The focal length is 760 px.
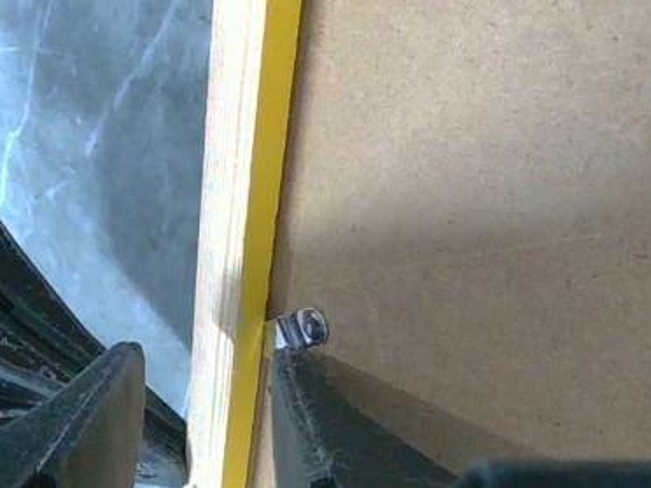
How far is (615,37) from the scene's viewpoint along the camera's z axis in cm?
9.2

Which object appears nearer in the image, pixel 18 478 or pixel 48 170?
pixel 18 478

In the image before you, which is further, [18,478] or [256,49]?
[256,49]

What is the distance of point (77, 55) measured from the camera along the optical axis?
0.727ft

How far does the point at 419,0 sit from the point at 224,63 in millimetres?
39

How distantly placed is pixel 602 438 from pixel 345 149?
59mm

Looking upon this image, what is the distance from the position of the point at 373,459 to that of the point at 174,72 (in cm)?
12.6

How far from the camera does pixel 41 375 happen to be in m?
0.17

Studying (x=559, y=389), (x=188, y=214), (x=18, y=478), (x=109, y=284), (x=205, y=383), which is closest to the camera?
(x=18, y=478)

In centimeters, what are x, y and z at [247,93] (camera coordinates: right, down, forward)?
(-1.4, -2.6, 13.4)

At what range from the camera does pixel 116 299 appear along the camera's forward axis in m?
0.24

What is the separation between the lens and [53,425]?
9.3cm

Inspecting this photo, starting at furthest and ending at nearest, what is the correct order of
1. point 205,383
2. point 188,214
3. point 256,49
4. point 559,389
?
point 188,214, point 205,383, point 256,49, point 559,389

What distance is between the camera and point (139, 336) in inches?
9.29

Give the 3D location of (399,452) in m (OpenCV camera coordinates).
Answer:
(0.008, 0.024, 0.090)

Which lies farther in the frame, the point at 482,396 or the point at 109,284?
the point at 109,284

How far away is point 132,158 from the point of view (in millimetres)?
211

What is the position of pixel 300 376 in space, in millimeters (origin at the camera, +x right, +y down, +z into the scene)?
(-4, 21, 117)

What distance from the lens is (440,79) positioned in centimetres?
11.2

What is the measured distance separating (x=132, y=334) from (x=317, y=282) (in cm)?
11.5

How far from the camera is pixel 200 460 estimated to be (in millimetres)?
180

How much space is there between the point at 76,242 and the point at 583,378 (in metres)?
0.20

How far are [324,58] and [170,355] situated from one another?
12.1 centimetres
